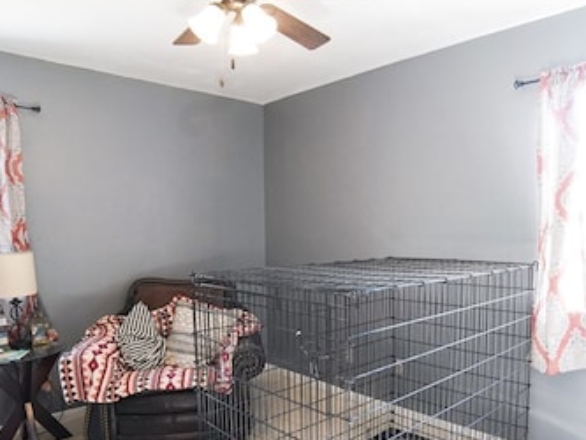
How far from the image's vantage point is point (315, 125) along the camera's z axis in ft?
13.0

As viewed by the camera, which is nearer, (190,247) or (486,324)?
(486,324)

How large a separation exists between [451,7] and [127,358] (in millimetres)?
2727

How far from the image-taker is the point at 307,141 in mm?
4035

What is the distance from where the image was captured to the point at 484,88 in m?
2.75

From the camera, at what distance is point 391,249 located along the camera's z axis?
10.9 ft

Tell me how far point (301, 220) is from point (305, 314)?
180 cm

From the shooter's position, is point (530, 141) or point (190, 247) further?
point (190, 247)

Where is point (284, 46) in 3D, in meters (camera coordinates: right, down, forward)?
(-0.03, -1.10, 3.15)

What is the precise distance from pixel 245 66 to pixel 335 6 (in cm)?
115

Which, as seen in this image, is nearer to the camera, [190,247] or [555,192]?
[555,192]

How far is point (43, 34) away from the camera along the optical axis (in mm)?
3056

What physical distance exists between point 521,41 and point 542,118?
514 mm

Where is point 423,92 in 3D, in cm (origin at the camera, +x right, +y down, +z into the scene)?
(89, -83, 310)

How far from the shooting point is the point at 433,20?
104 inches

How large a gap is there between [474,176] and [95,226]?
269cm

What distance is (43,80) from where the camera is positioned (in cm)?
345

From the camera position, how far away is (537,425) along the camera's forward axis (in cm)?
243

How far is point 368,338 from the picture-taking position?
3.22m

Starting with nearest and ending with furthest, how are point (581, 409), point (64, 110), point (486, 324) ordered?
point (581, 409)
point (486, 324)
point (64, 110)

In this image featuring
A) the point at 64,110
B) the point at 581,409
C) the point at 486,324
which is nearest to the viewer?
the point at 581,409

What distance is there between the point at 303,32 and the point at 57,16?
1.47 meters

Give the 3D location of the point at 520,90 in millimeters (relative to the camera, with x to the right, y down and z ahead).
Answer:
(1306, -726, 2580)
